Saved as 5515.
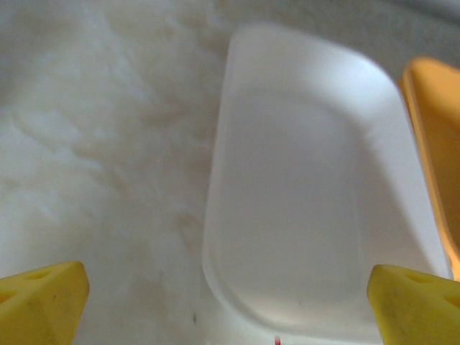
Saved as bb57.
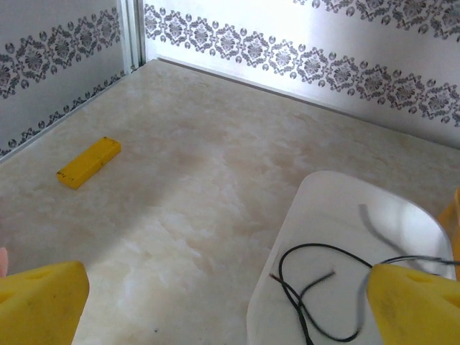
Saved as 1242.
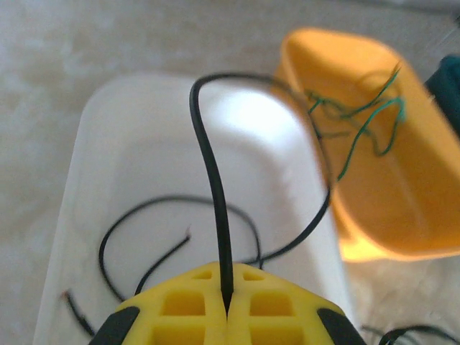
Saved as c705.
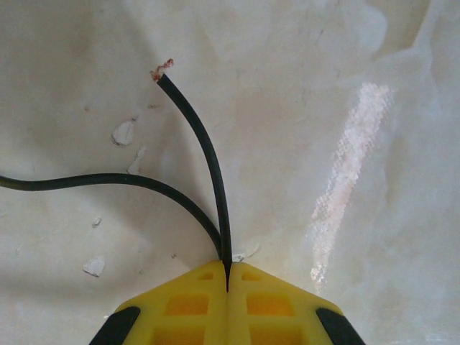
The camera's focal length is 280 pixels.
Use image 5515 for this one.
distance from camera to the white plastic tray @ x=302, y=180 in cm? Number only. 25.9
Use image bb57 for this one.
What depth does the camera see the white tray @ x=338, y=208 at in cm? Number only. 36.6
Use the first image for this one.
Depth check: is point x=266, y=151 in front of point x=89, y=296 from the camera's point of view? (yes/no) No
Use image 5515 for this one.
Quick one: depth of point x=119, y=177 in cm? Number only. 21.6
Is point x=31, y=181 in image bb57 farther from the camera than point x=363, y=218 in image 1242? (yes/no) Yes
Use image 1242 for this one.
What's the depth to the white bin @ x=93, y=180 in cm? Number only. 21.4
